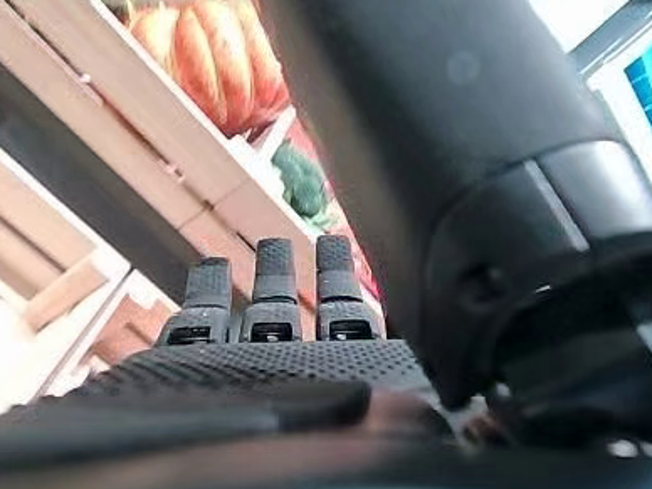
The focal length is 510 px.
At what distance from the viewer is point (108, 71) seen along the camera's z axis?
0.45 metres

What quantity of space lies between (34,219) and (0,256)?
64mm

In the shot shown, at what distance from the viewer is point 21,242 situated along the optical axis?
51.9cm

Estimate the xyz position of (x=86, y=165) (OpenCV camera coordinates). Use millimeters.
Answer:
(-242, -81, 510)

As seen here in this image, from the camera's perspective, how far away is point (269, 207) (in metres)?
0.51

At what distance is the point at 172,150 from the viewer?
489 millimetres

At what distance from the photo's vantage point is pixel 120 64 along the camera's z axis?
44.9cm

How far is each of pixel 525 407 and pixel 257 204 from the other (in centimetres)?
46.5

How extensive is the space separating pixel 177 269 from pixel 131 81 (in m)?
0.21

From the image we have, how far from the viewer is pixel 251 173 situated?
49.5 cm

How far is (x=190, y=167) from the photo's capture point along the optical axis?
49.7 cm

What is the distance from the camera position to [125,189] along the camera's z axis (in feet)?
1.70

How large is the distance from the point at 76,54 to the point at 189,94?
0.338 ft

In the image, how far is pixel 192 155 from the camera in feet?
1.61

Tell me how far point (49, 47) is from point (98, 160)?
112mm

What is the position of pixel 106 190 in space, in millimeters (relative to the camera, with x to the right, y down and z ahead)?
(-227, -57, 523)

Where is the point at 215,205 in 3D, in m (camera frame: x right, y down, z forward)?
(-0.113, -0.041, 0.517)

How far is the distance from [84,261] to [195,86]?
0.21 metres
